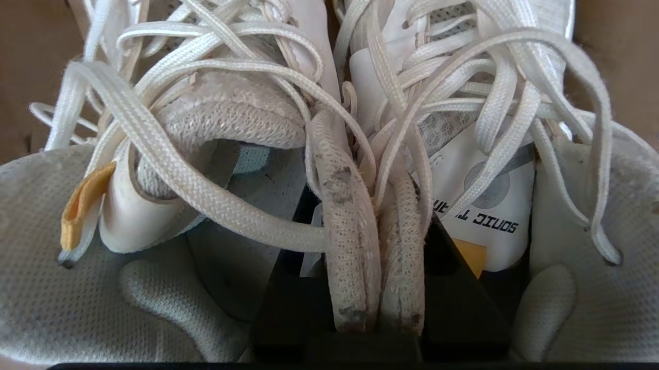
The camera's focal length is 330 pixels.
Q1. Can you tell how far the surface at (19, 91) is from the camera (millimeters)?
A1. 189 mm

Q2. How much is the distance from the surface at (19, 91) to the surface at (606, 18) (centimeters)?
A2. 31.0 cm

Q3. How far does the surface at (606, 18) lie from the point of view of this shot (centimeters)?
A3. 15.4 cm

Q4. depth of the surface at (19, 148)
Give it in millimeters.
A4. 191 mm

